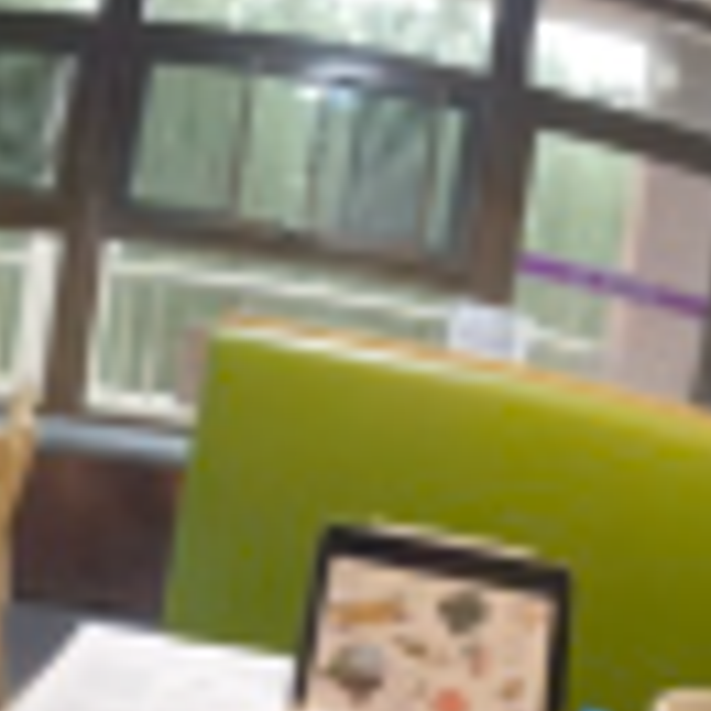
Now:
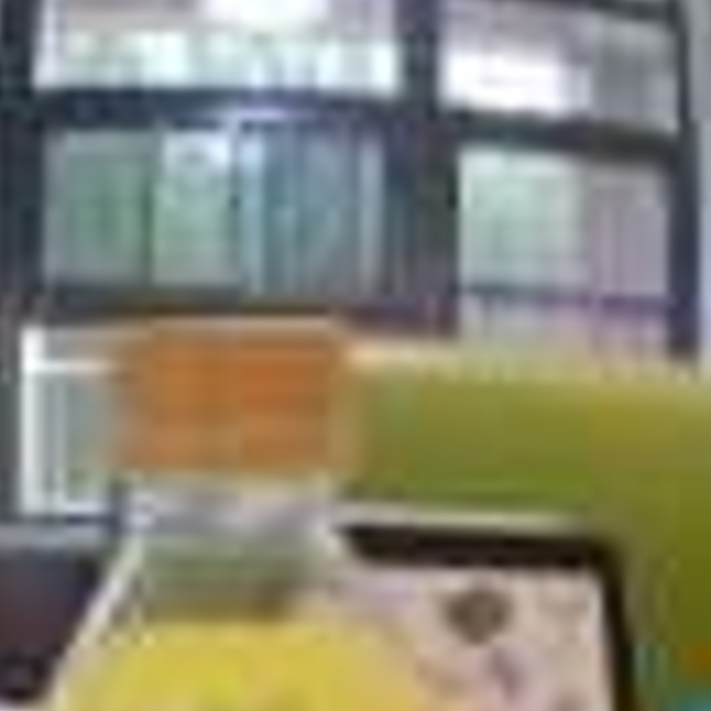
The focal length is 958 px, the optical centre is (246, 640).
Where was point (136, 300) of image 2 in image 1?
[218, 229]
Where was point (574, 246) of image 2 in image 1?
[633, 235]
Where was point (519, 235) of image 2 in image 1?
[583, 218]
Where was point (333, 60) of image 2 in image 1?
[429, 29]
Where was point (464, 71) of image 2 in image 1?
[554, 58]
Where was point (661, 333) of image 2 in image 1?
[701, 330]
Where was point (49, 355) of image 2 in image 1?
[124, 261]
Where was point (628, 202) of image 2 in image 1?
[690, 203]
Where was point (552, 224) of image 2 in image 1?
[616, 212]
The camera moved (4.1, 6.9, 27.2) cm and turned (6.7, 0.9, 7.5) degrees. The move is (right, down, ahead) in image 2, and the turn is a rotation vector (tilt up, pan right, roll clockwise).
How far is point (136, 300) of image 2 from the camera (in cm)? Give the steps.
Match in image 1: (218, 229)
Lens distortion: too large to triangulate
Depth by eye ≈ 277.1 cm
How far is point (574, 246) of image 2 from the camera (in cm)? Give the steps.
Match in image 1: (633, 235)
Lens distortion: too large to triangulate
Depth by eye ≈ 271.7 cm
